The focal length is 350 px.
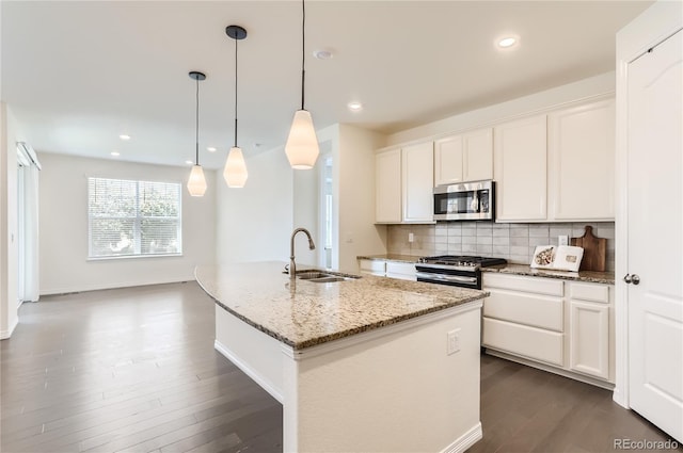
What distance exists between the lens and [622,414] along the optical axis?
227 centimetres

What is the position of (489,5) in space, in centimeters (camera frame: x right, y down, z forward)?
(89, -133, 208)

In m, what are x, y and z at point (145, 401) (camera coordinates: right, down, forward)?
(-1.40, 1.25, 2.48)

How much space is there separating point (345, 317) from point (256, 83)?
8.48ft

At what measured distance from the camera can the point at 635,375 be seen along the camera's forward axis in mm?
2268

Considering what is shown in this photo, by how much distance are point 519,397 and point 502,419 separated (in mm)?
394

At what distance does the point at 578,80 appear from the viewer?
3.11 m

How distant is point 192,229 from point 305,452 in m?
7.40

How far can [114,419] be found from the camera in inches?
88.4

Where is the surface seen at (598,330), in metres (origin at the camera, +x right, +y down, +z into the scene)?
(1.93, 0.79, 2.61)

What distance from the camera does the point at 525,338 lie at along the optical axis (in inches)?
118

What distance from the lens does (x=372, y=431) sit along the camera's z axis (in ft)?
4.78

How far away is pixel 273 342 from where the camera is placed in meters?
2.56

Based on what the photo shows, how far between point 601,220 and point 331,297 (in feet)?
7.92

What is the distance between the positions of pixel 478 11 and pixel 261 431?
9.57 feet

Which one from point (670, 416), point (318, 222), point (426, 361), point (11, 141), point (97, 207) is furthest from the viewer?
point (97, 207)

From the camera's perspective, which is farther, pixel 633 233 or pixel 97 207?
pixel 97 207

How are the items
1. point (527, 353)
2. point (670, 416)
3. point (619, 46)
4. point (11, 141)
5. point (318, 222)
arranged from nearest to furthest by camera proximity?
1. point (670, 416)
2. point (619, 46)
3. point (527, 353)
4. point (11, 141)
5. point (318, 222)

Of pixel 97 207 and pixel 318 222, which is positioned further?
pixel 97 207

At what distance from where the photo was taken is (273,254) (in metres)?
5.92

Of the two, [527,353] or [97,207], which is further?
[97,207]

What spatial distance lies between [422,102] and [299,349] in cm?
324

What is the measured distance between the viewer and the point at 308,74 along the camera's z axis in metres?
3.01
